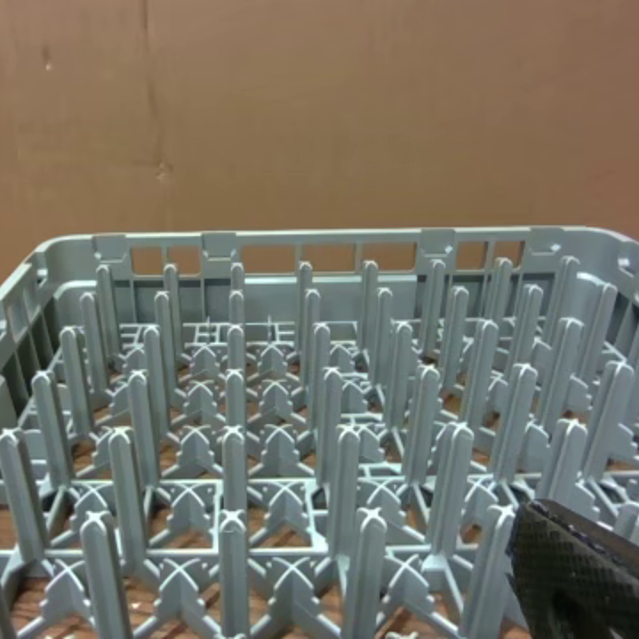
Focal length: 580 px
How much left-right adjustment before the fingers are lined up with the dish rack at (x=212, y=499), in mm? -> 17 left
Quick check: fingertips to the dish rack, along the approach axis, how far, in mm? Just the number. -> 185
